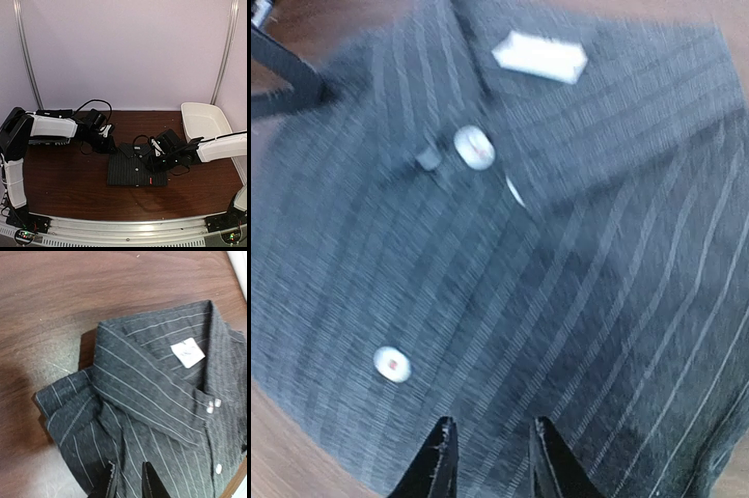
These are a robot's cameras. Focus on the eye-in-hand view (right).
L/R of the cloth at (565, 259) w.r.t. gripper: Right
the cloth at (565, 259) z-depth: 0.115 m
